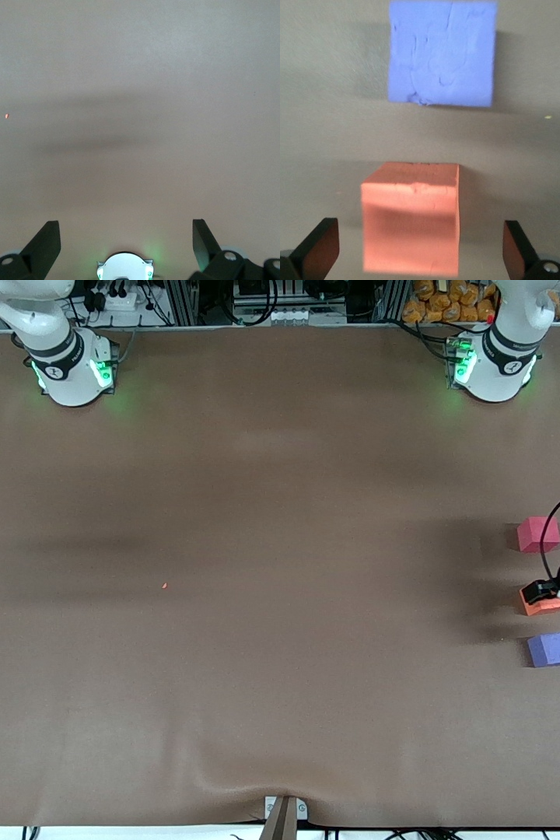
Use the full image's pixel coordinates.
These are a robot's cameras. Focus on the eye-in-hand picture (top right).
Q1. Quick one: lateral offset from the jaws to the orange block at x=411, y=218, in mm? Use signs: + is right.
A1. -7

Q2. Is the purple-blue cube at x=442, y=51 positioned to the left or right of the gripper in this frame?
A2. right

